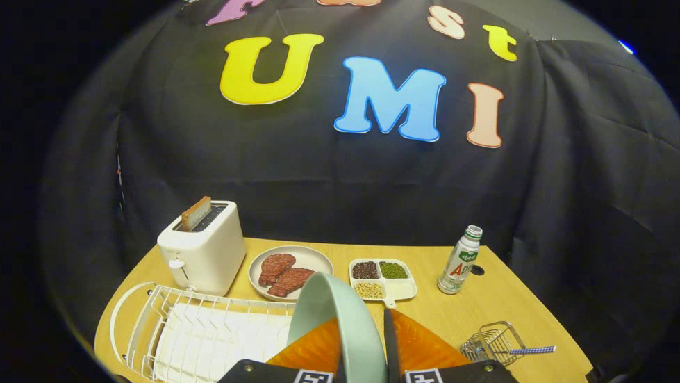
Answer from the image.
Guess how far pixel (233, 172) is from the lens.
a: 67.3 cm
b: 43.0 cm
a: 67.3 cm
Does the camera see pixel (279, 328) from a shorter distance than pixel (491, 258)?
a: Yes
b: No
a: Yes
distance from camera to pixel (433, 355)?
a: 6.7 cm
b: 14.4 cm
a: 6.7 cm
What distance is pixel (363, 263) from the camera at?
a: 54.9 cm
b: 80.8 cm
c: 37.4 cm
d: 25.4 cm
a: 54.9 cm
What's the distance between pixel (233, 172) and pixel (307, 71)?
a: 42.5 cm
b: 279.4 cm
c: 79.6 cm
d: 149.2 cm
a: 42.5 cm
